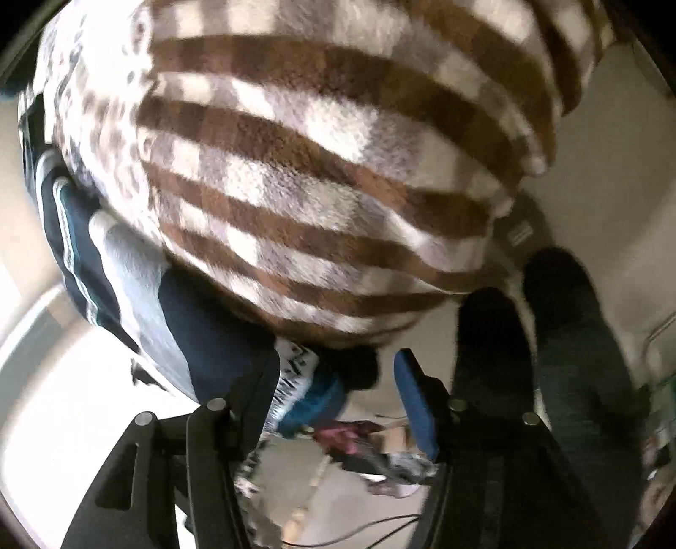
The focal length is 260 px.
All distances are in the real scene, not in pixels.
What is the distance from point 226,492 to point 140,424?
1.48 inches

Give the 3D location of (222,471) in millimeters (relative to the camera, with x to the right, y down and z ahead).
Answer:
(-27, 44, 47)

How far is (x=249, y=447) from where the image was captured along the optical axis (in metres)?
0.07

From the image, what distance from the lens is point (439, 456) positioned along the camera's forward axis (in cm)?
6.6

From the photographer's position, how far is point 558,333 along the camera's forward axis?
0.29m

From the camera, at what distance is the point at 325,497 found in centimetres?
136.7

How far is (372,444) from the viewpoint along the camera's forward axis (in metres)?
1.00

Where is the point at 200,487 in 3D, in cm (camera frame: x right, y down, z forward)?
(-3.1, 4.6, 4.1)

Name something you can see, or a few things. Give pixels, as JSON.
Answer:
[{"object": "blanket", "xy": [317, 169]}]

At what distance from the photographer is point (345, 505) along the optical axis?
1.30m

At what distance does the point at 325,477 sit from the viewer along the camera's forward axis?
1.48 metres

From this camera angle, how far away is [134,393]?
143.9cm
